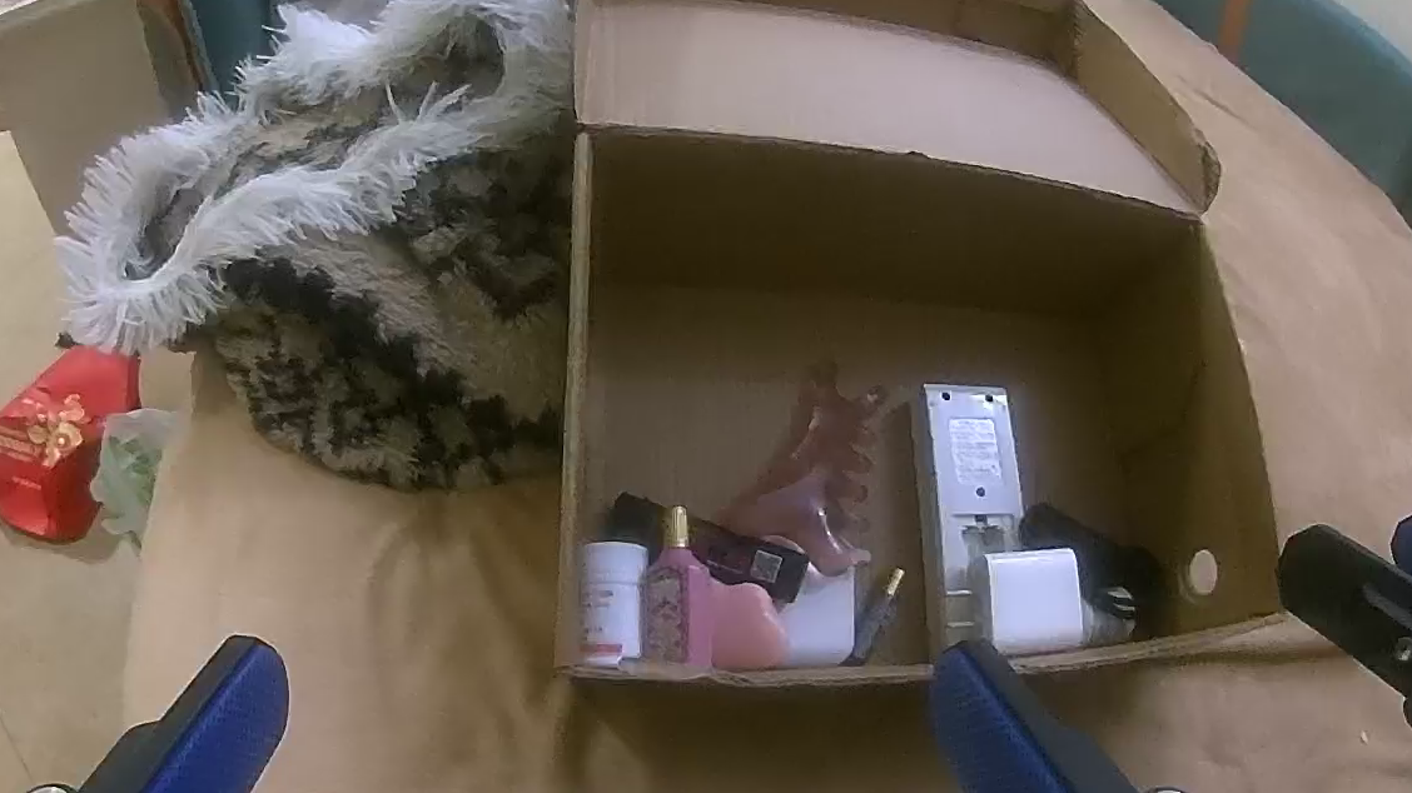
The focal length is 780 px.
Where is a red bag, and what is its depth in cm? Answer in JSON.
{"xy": [48, 442], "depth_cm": 79.1}
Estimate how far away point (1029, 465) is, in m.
0.329
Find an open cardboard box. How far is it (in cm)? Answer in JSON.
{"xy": [894, 264], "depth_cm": 32.9}
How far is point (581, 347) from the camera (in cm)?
23.4
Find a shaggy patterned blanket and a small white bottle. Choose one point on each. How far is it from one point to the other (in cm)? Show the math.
Shaggy patterned blanket: at (368, 264), depth: about 31.0 cm
Small white bottle: at (610, 602), depth: about 27.8 cm
Difference across the image: about 16.6 cm
Depth difference = 31.0 - 27.8 = 3.2 cm
Straight-line distance = sqrt(difference across the image^2 + depth difference^2) = sqrt(16.6^2 + 3.2^2) = 16.9 cm
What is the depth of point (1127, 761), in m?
0.254
